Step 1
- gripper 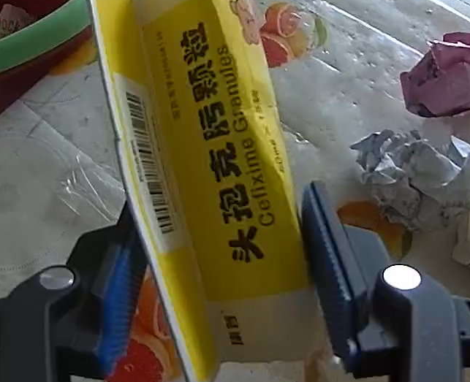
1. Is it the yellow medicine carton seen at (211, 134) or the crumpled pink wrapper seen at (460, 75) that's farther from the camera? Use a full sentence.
Of the yellow medicine carton seen at (211, 134) and the crumpled pink wrapper seen at (460, 75), the one with the larger depth is the crumpled pink wrapper.
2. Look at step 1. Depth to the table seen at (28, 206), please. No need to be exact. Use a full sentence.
From the lens, the table seen at (28, 206) is about 10 inches away.
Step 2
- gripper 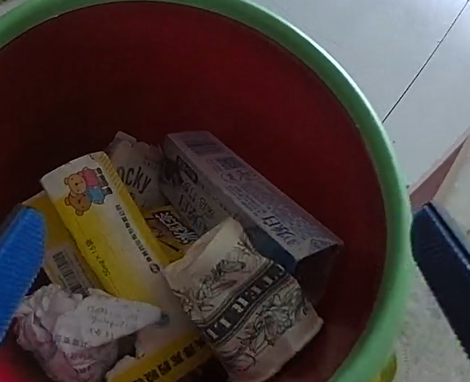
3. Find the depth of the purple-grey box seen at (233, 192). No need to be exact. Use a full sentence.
In camera coordinates, the purple-grey box seen at (233, 192) has a depth of 10 inches.
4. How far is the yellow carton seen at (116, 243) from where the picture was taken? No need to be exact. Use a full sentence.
The depth at the yellow carton seen at (116, 243) is 10 inches.
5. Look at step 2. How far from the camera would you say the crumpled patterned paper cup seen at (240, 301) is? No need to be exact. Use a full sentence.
The crumpled patterned paper cup seen at (240, 301) lies at roughly 9 inches from the camera.
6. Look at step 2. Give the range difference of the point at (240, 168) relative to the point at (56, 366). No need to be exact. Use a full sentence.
Relative to the point at (56, 366), the point at (240, 168) is further back by 3 inches.
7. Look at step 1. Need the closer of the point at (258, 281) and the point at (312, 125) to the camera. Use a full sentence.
Of the point at (258, 281) and the point at (312, 125), the shallower in depth is the point at (258, 281).
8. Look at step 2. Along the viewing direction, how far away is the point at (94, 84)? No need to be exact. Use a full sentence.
The camera is separated from the point at (94, 84) by 11 inches.
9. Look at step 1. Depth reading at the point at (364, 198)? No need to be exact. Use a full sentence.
Along the camera's viewing axis, the point at (364, 198) is 11 inches out.
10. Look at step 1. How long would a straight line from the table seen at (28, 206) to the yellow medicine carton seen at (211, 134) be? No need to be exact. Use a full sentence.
The straight-line distance between the table seen at (28, 206) and the yellow medicine carton seen at (211, 134) is 8 inches.
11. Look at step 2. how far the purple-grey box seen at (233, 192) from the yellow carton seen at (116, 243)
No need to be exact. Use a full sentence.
The segment joining the purple-grey box seen at (233, 192) and the yellow carton seen at (116, 243) has a length of 3 inches.
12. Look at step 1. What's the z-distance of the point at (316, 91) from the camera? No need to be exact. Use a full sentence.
The point at (316, 91) appears at a camera distance of 12 inches.
